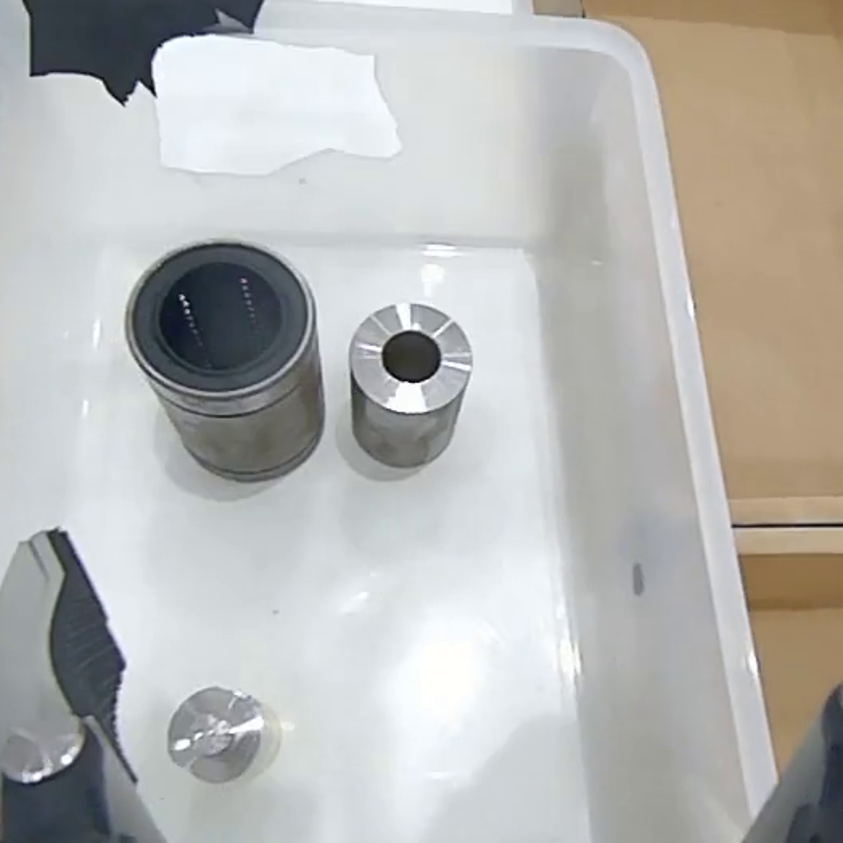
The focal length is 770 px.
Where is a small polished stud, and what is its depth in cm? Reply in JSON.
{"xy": [214, 736], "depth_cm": 22.8}
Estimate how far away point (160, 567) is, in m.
0.260
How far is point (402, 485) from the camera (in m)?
0.282
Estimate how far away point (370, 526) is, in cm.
27.5
